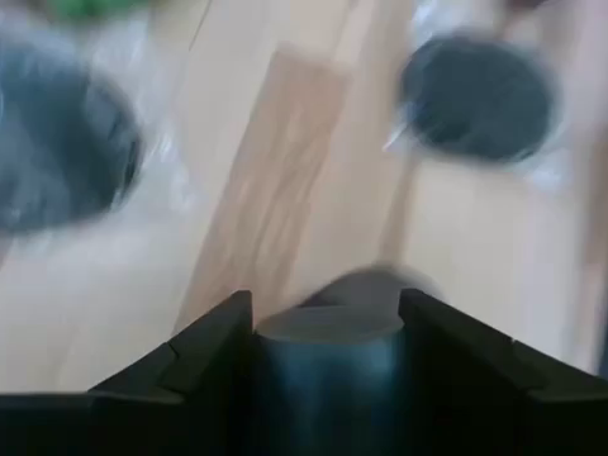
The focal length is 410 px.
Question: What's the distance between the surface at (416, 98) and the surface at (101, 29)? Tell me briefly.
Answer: roughly 177 millimeters

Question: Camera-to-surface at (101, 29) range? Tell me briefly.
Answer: The surface at (101, 29) sits about 215 millimeters away.

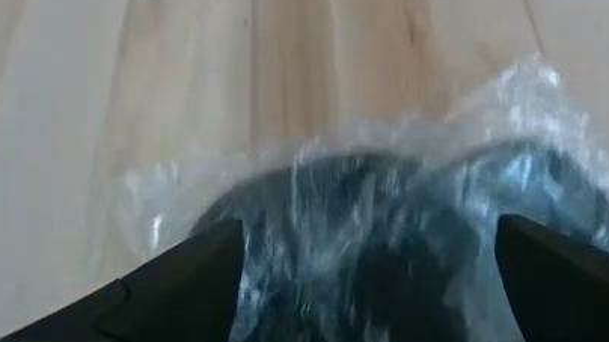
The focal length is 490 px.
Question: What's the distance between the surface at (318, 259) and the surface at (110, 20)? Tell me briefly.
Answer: roughly 138 millimeters

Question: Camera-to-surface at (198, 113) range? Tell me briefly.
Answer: The surface at (198, 113) sits about 185 millimeters away.

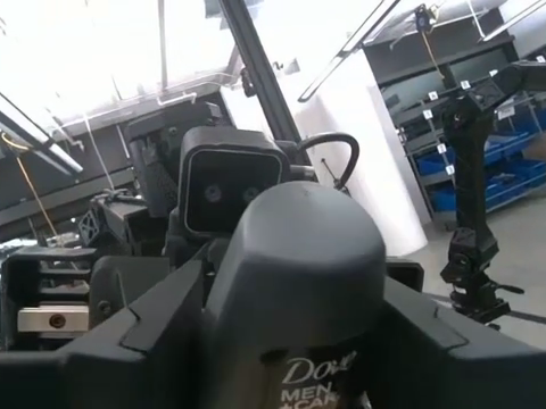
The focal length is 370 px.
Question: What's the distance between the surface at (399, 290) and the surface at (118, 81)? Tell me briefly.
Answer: roughly 4243 millimeters

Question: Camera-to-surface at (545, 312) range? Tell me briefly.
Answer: The surface at (545, 312) sits about 2462 millimeters away.

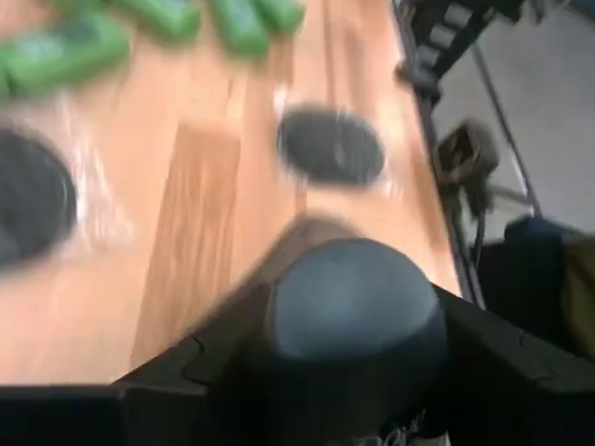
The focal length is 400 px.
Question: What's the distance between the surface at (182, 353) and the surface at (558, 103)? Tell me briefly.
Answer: roughly 3607 millimeters

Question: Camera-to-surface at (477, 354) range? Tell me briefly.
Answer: The surface at (477, 354) sits about 71 millimeters away.

